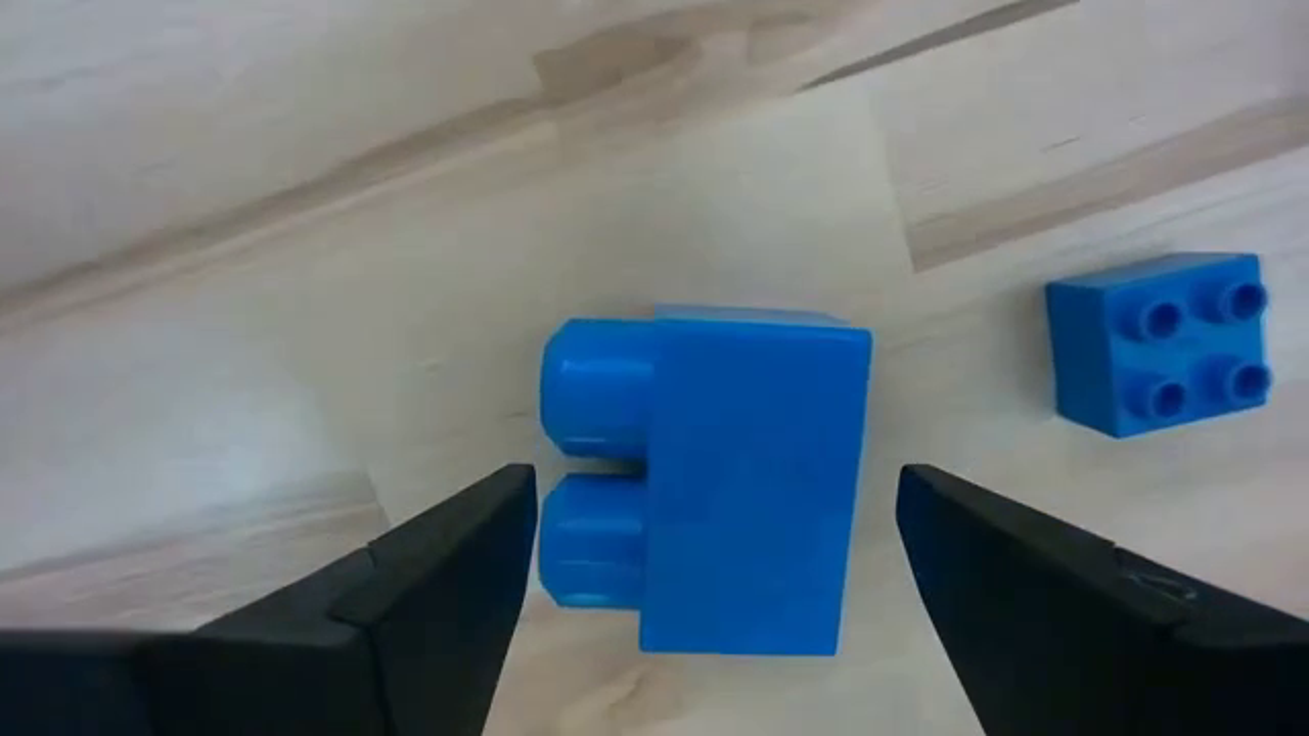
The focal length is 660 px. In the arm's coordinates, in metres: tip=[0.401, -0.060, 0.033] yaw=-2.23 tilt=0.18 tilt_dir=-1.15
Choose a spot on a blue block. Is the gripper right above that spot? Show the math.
Blue block: at (755, 481)
Where the gripper would land: (713, 472)
Error right in the picture ≈ 0.008 m
Error up in the picture ≈ -0.002 m
Picture right, in the arm's axes = (cos(yaw), sin(yaw)) = (cos(-2.23), sin(-2.23)) = (-0.612, -0.790)
Picture up, in the arm's axes = (-sin(yaw), cos(yaw)) = (0.790, -0.612)
Move = error right · picture right + error up · picture up = 0.008 · (-0.612, -0.790) + (-0.002) · (0.790, -0.612) = (-0.006, -0.005) m
Goal = tip + move = (0.401, -0.060) + (-0.006, -0.005) = (0.395, -0.065) m
Distance to move = √((-0.006)² + (-0.005)²) = 0.008 m
Lined up (within 0.02 m)? 0.008 < 0.02, so yes
